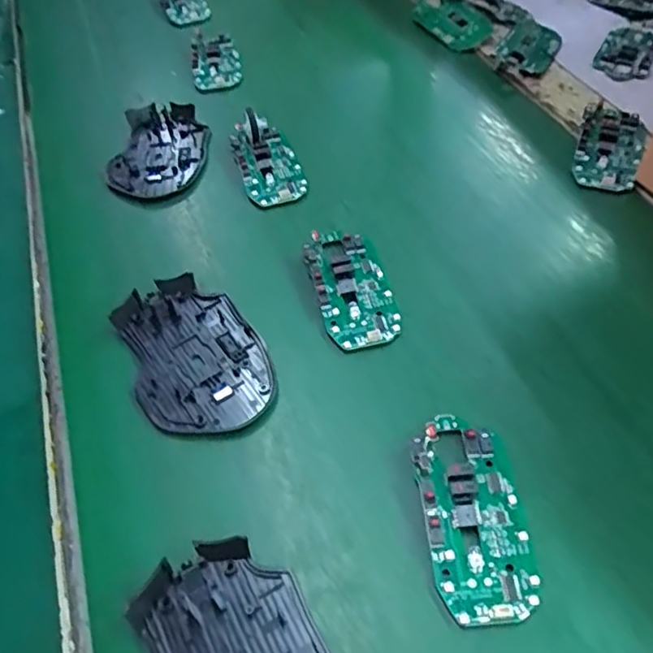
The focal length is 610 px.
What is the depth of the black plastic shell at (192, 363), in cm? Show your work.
Endpoints: (172, 277), (224, 434)
Real size ~ 9.6 cm
Size in pixels = sqrt((224 - 172)**2 + (434 - 277)**2) = 165 px
Depth = focal length * real size / size in pixels = 610 * 9.6 / 165 = 35.5 cm
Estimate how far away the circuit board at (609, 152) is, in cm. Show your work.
Endpoints: (619, 110), (601, 190)
Real size ~ 6.0 cm
Size in pixels = sqrt((619 - 601)**2 + (190 - 110)**2) = 82 px
Depth = focal length * real size / size in pixels = 610 * 6.0 / 82 = 44.6 cm
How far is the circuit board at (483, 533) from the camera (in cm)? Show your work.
Endpoints: (443, 414), (498, 625)
Real size ~ 10.2 cm
Size in pixels = sqrt((498 - 443)**2 + (625 - 414)**2) = 218 px
Depth = focal length * real size / size in pixels = 610 * 10.2 / 218 = 28.5 cm
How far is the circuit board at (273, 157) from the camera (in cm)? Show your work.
Endpoints: (246, 108), (286, 204)
Real size ~ 8.0 cm
Size in pixels = sqrt((286 - 246)**2 + (204 - 108)**2) = 104 px
Depth = focal length * real size / size in pixels = 610 * 8.0 / 104 = 46.9 cm
